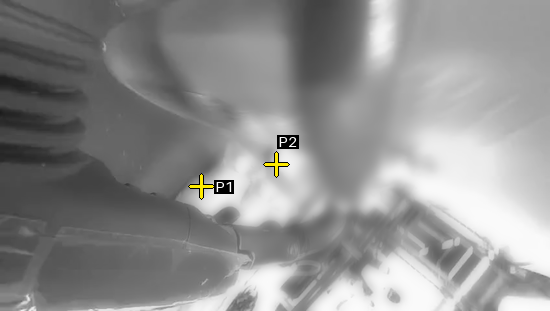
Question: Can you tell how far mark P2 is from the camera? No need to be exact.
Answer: about 0.53 m

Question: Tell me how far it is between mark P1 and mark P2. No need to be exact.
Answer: about 0.16 m

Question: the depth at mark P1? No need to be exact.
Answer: about 0.42 m

